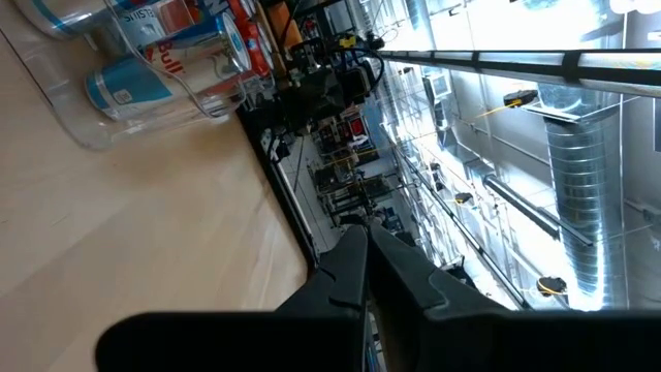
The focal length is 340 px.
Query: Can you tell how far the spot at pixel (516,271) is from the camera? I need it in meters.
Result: 4.186 meters
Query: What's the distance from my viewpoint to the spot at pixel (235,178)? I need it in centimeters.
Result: 57.5 centimeters
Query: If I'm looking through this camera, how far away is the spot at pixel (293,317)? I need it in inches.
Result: 1.4 inches
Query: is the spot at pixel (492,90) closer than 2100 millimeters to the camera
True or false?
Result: false
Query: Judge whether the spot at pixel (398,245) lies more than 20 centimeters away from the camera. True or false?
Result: false
